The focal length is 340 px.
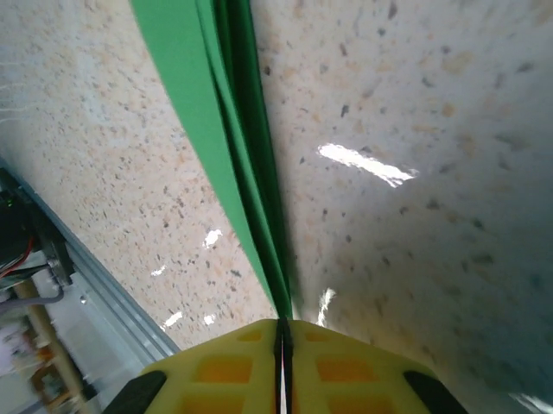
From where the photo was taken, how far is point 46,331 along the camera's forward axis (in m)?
1.397

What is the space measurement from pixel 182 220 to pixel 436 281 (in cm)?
9.8

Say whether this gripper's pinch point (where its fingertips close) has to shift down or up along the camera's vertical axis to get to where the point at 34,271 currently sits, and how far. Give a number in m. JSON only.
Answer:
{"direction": "down", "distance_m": 0.042}

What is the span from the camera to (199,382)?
6.0 centimetres

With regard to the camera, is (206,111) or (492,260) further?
(206,111)

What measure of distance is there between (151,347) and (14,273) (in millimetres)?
257

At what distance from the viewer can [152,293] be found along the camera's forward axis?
0.654 feet

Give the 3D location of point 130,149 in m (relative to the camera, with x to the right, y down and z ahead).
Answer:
(-0.064, -0.026, 0.146)

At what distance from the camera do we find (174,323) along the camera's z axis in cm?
19.2

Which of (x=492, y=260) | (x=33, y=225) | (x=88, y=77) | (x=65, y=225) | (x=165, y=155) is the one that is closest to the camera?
(x=492, y=260)

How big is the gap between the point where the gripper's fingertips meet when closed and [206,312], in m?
0.071

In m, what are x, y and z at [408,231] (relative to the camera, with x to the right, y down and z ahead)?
(0.026, 0.004, 0.068)

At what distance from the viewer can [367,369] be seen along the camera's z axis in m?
0.065

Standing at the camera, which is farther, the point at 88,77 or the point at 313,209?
the point at 88,77

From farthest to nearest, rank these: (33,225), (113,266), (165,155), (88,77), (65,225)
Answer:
1. (33,225)
2. (65,225)
3. (113,266)
4. (88,77)
5. (165,155)

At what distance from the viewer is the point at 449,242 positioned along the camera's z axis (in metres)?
0.063

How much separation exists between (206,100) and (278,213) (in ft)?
0.118

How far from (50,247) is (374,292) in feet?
1.208

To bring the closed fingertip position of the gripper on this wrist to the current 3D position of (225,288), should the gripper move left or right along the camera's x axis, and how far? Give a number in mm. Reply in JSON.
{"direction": "left", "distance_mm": 22}

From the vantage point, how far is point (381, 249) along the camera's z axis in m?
0.075

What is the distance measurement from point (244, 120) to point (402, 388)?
6.7 centimetres

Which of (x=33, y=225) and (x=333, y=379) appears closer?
(x=333, y=379)

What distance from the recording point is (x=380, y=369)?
63 mm

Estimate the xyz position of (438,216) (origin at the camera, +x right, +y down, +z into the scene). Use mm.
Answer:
(30, 1, 63)

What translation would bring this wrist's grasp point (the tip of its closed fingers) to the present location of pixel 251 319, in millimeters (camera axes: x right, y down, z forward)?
(-11, 7, 34)

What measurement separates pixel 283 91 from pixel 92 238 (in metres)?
0.228

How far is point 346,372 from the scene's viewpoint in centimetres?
6.9
